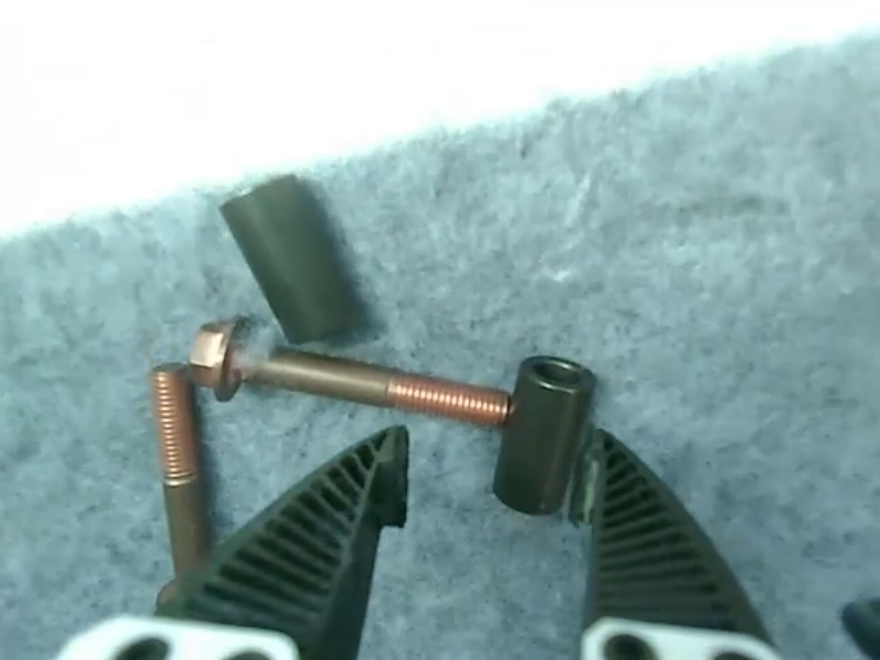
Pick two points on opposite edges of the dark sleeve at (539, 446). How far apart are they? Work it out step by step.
Actual span ≈ 3.7 cm
Endpoints: (521, 512), (563, 360)
Apparent span = sqrt((563 - 521)^2 + (512 - 360)^2) = 158 px
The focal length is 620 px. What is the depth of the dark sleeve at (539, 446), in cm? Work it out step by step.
Depth = focal length * actual span / apparent span = 620 * 3.7 / 158 = 14.5 cm
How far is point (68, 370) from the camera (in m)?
0.162
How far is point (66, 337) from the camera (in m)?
0.159
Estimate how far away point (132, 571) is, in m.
0.184
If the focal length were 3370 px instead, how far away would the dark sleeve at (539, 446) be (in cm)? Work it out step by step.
Depth = focal length * actual span / apparent span = 3370 * 3.7 / 158 = 78.9 cm
